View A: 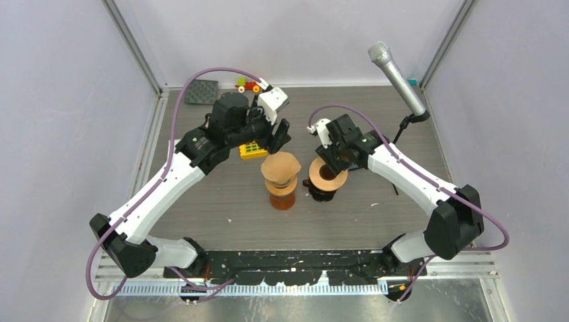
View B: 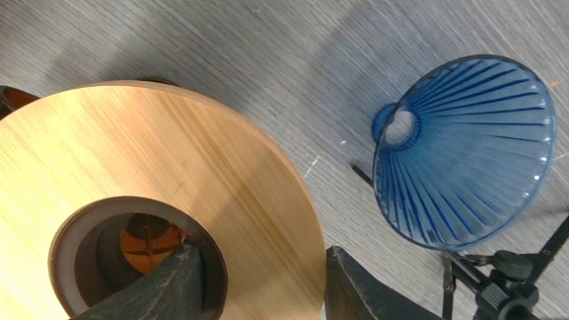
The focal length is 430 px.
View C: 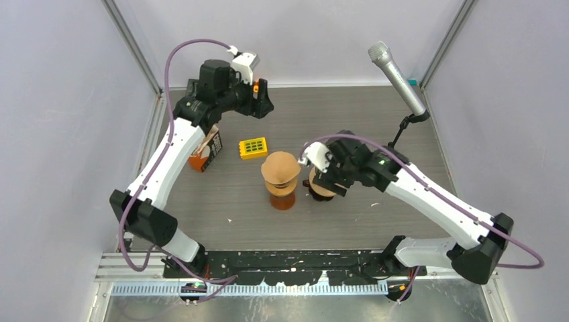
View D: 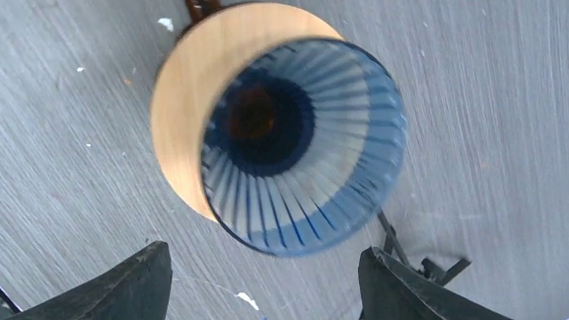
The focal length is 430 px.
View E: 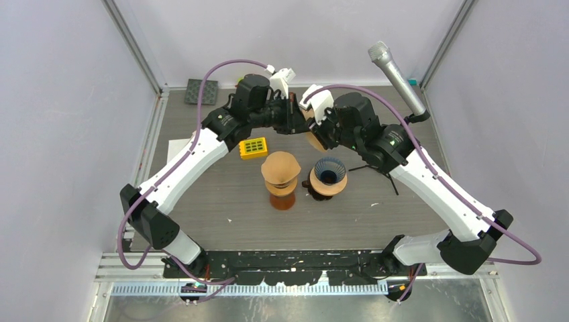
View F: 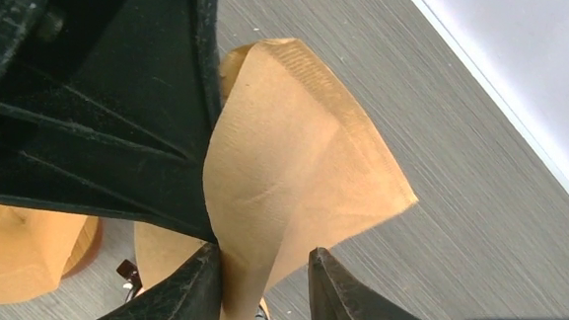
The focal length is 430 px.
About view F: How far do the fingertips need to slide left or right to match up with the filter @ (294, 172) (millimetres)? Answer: Right by 9mm.
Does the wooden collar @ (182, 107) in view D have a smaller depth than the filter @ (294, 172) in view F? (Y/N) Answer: N.
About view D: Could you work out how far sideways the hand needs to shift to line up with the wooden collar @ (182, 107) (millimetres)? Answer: Left by 41mm.
